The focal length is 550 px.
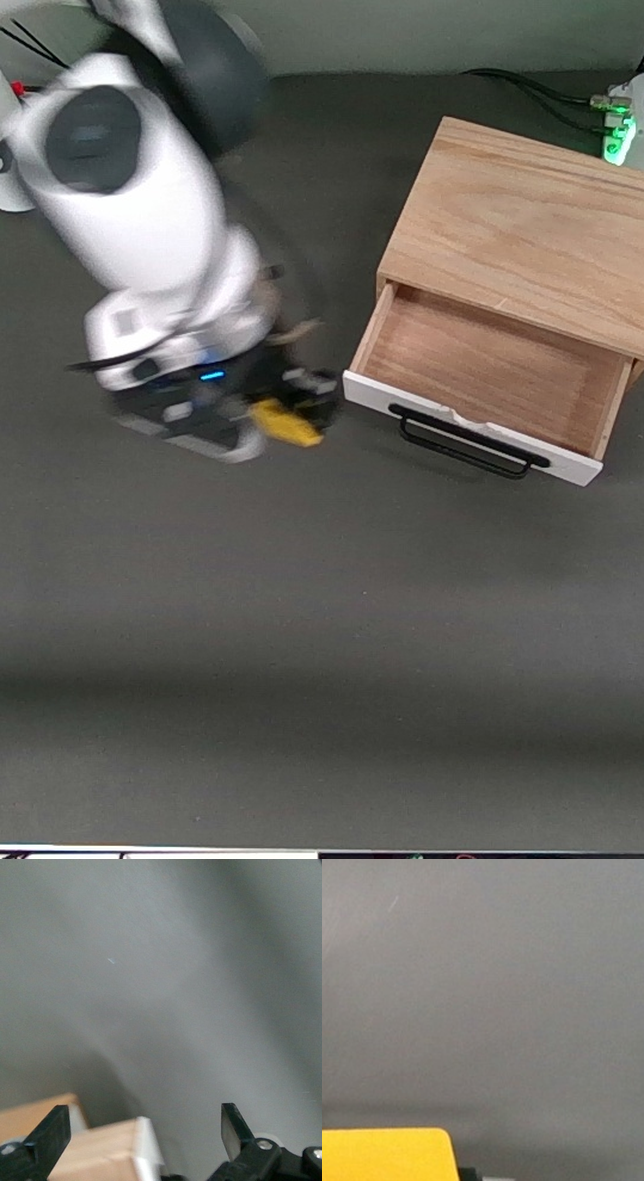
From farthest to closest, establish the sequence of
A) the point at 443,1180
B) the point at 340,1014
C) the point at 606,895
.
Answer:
1. the point at 340,1014
2. the point at 606,895
3. the point at 443,1180

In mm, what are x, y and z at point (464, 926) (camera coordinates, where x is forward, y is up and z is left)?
(487, 82, 17)

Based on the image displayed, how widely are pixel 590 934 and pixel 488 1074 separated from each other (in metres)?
0.150

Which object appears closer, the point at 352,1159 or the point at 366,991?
the point at 352,1159

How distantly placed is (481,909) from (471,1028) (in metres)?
0.106

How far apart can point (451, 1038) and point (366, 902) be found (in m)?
0.146

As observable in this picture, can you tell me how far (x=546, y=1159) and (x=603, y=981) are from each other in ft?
0.551

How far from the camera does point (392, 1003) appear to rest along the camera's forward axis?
50.2 centimetres

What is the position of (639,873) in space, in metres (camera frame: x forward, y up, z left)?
(0.472, 0.119, -0.125)

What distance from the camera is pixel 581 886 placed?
47.6 cm

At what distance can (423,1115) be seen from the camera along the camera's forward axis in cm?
51.9

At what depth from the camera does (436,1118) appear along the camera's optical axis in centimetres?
51.9

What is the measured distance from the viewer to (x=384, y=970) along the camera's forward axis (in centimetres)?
49.7

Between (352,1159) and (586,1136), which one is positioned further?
(586,1136)

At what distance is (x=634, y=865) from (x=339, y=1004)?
0.282m

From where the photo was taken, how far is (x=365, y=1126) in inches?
20.65

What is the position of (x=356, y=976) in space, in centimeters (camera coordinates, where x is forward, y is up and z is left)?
(50.0, 4.1, 11.8)

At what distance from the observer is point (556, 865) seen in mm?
474

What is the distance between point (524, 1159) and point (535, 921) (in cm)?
21.5

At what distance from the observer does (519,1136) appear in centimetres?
51.7

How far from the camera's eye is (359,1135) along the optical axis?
15.2cm

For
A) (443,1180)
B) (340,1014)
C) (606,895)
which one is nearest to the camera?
(443,1180)

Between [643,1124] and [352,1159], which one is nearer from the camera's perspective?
[352,1159]
